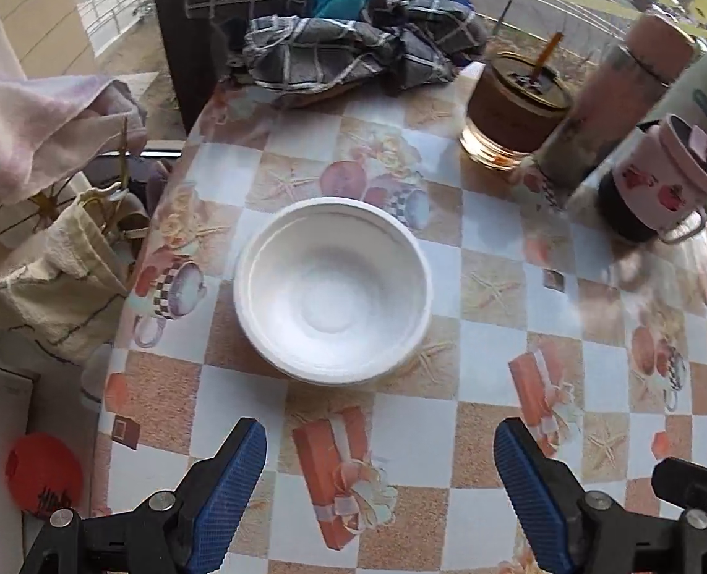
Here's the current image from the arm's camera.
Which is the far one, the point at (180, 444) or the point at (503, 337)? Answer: point at (503, 337)
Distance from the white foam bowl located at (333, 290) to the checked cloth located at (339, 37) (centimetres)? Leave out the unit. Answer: 22.3
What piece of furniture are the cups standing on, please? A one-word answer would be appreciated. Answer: Table
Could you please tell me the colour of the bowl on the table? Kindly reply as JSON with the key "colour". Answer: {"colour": "white"}
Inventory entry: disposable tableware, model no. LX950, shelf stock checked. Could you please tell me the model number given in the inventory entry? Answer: The model number in the entry is LX950.
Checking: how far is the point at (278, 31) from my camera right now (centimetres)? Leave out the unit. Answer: 25.3
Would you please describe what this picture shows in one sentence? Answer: An empty bowl sits on a table with a patterned covering, with cups, a bottle-like container and a bundle of plaid fabric near the far edge and gripper fingers in the foreground.
